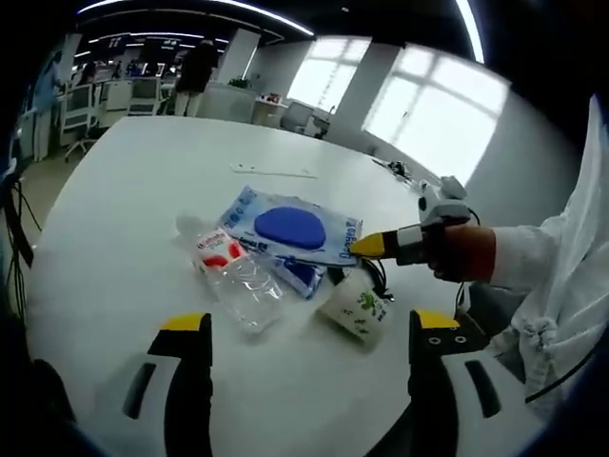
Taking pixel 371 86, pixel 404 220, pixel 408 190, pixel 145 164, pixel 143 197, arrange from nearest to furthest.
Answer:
pixel 143 197 → pixel 145 164 → pixel 404 220 → pixel 408 190 → pixel 371 86

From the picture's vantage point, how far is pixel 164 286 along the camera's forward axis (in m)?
0.182

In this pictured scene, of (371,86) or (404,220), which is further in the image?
(371,86)

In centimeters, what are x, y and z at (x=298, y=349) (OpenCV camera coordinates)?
(-1.4, 13.9, 19.6)

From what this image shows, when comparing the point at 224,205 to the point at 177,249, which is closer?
the point at 177,249

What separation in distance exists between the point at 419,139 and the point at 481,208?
3.817ft

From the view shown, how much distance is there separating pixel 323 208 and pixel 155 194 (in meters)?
0.314

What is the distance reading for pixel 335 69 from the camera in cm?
291.6

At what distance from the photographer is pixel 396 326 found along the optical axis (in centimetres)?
27.3

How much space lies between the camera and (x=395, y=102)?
227.1cm

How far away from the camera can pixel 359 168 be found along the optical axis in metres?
1.064

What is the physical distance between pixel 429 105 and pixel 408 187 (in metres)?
1.643

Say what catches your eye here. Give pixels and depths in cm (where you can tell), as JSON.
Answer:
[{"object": "white table", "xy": [114, 228]}, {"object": "paper cup", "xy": [358, 309], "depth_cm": 20.9}, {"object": "smaller blue pack", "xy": [304, 274], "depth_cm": 27.2}, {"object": "clear bottle", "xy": [233, 275]}, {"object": "thin white strip", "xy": [275, 171], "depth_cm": 55.1}]

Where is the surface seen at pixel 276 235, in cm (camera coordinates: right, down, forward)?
(-4.8, 1.3, 28.4)

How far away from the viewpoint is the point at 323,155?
3.062 feet

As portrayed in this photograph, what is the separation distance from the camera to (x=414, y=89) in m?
2.012

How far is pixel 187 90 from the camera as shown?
169.6cm

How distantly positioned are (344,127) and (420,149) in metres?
1.310
